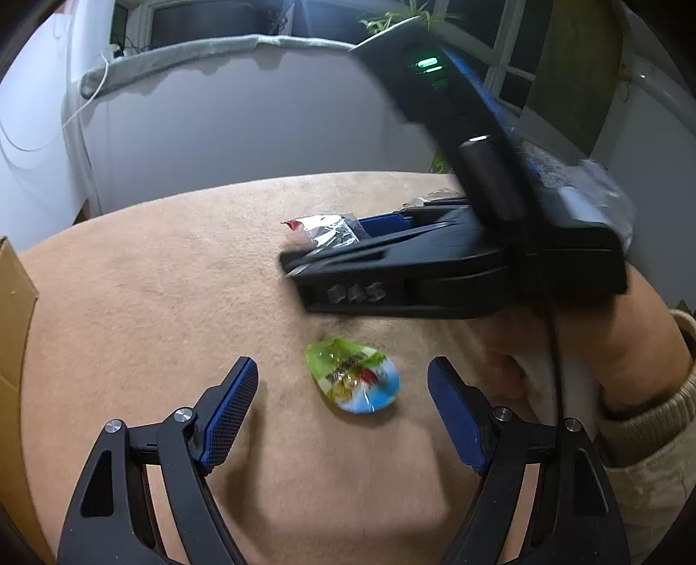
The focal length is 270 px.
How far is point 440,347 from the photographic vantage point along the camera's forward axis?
0.160 m

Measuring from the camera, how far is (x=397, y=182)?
312mm

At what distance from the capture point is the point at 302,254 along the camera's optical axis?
164mm

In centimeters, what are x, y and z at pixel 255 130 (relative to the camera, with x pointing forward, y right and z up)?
(54.8, -21.3, 38.9)

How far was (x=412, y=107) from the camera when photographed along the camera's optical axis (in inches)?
2.76

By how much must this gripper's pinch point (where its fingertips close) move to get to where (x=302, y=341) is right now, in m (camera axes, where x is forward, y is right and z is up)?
(0.017, -0.023, 0.006)

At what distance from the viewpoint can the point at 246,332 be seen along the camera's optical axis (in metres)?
0.145

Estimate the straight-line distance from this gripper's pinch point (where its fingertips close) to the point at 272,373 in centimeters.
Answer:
3.7

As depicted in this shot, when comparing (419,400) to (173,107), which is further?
(173,107)

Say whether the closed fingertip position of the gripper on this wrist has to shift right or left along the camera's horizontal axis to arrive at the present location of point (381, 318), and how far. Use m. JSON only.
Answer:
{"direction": "right", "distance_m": 0.024}

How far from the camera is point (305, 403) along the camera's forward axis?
0.124m

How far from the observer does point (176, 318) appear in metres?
0.140

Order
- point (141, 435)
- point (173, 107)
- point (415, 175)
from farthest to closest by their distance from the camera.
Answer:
point (173, 107) → point (415, 175) → point (141, 435)

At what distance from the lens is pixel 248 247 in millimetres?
191

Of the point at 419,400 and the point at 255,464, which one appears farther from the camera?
the point at 419,400

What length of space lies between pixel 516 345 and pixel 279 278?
0.146m

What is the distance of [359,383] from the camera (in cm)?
11.9

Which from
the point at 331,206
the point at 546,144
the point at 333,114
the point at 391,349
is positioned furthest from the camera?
the point at 546,144

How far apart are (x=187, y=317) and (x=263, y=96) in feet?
1.950

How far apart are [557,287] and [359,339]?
112 mm

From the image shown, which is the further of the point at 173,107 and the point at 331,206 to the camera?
the point at 173,107

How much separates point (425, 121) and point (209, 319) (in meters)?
0.148

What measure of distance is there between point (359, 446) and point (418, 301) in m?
0.078

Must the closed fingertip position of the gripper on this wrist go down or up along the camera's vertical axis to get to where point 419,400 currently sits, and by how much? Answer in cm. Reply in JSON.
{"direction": "down", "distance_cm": 2.6}

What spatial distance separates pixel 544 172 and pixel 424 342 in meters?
1.282

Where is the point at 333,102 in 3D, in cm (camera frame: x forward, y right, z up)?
(57.8, -2.5, 48.7)

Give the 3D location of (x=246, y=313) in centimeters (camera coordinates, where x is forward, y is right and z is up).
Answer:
(15.3, -5.8, -1.4)
